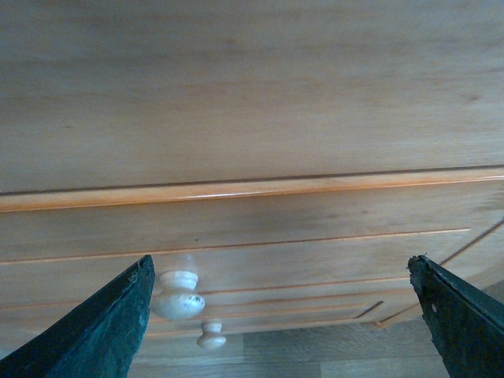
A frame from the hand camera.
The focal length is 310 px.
Input: Where's the round knob @ (179, 302) relative to the claw, left or right?
(A) right (B) left
Output: (B) left
Input: In this camera frame, is the round knob @ (179, 302) above or below where the gripper is pointing, i.e. should it move up or down?
(A) up (B) down
Output: (B) down
Input: Give the depth of the round knob @ (179, 302) relative to the camera.
(A) 140 mm (B) 303 mm
Output: (A) 140 mm
